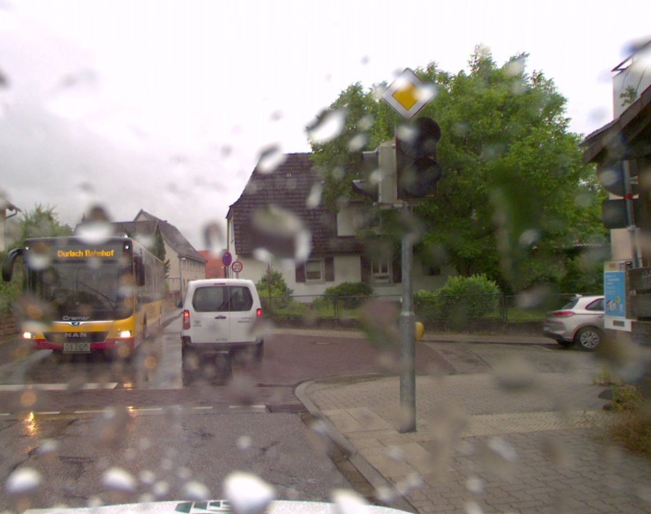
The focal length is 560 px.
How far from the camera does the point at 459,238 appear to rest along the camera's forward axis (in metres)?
25.0

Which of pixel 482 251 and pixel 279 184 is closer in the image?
pixel 482 251

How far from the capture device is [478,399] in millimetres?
7820

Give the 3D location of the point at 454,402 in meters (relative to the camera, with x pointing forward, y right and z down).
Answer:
(7.55, 1.55, 1.85)

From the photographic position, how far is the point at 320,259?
30.6 m

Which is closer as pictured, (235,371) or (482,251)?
(235,371)

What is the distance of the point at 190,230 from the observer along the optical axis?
11.5 m

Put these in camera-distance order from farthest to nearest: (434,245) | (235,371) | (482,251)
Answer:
1. (482,251)
2. (434,245)
3. (235,371)

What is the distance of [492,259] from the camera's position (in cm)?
2662

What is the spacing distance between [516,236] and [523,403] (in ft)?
78.7

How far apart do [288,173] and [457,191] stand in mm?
11941

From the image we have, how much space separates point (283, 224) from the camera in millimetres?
31290

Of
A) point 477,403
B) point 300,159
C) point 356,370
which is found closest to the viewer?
point 300,159

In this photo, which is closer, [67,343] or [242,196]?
[67,343]

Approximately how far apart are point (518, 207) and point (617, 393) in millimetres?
21679

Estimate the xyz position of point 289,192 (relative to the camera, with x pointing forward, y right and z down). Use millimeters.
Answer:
(32866, -2375, -3629)

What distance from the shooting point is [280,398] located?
803 centimetres

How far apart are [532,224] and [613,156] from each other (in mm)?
21430

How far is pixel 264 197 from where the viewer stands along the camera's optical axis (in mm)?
32505

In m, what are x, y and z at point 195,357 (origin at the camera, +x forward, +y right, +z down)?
(11.28, -2.76, 2.07)

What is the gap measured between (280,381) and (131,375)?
4203 mm

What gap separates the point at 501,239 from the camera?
27.0m

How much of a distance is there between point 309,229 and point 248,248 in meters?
3.80
